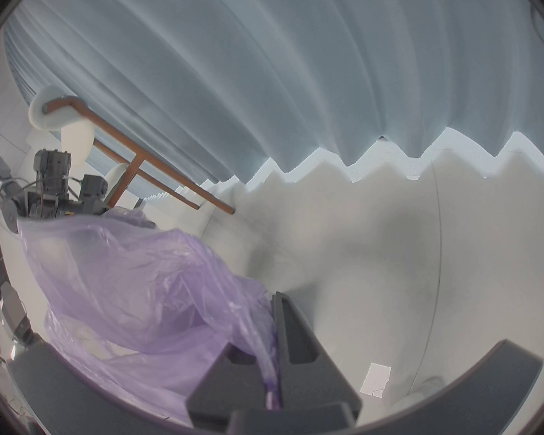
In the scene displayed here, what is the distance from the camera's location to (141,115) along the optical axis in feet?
1.542

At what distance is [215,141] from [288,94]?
0.914ft

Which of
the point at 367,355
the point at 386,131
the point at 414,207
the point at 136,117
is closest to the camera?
the point at 367,355

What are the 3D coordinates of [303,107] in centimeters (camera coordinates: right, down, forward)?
(8.1, -28.6, 38.1)

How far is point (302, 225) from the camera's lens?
426mm

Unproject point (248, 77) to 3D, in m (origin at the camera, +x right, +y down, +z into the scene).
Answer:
(-0.056, -0.317, 0.309)

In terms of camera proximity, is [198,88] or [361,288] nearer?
[361,288]

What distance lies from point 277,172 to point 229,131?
0.722ft

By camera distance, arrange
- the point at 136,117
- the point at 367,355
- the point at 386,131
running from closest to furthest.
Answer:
the point at 367,355 < the point at 386,131 < the point at 136,117

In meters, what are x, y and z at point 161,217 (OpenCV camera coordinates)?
(-0.963, 0.003, 1.302)

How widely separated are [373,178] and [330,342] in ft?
1.190

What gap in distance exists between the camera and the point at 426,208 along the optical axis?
0.250 m

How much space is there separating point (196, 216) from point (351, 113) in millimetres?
814

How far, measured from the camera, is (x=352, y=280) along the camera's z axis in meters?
0.289

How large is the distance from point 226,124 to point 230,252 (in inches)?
16.59

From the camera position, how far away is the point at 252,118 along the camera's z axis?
385 mm

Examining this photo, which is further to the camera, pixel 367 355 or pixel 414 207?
pixel 414 207

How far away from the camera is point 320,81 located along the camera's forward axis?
0.237 metres

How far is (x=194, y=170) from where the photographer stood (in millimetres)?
746

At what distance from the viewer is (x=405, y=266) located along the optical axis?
0.781 ft

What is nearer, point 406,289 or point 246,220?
point 406,289

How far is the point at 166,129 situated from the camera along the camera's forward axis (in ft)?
1.736

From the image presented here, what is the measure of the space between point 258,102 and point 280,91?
6.1 cm
